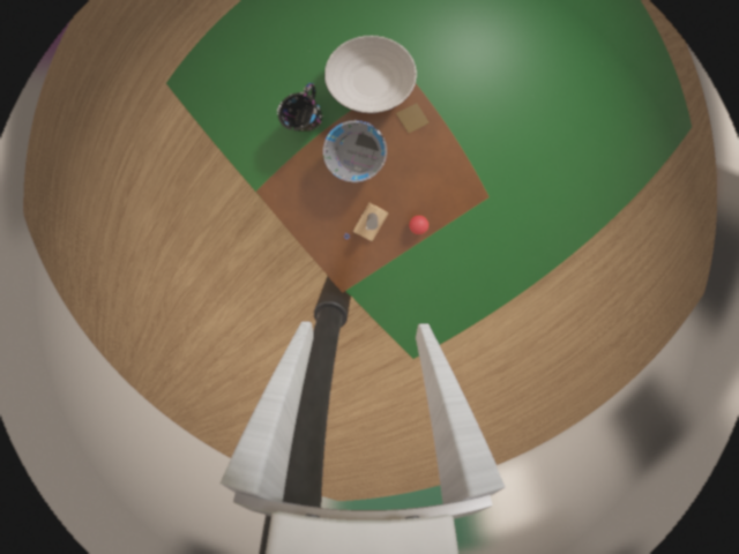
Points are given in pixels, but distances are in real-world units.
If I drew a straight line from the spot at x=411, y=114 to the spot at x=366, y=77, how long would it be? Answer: 4.8 inches
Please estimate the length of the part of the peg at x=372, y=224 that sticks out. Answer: 2.1 inches
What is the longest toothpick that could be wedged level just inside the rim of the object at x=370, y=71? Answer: 6.3 inches
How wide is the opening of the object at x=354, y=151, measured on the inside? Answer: 4.2 inches
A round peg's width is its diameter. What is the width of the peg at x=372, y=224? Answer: 0.9 inches
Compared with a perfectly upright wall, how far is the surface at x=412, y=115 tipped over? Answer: 90°
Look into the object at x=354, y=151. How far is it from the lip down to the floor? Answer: 2.9 inches
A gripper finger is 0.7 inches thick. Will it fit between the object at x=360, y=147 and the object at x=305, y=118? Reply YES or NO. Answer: YES
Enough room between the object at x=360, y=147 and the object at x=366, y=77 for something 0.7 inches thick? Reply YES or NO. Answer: YES
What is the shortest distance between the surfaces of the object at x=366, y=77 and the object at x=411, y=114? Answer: 1.1 inches
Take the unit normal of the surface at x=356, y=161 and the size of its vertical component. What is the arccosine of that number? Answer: 0°
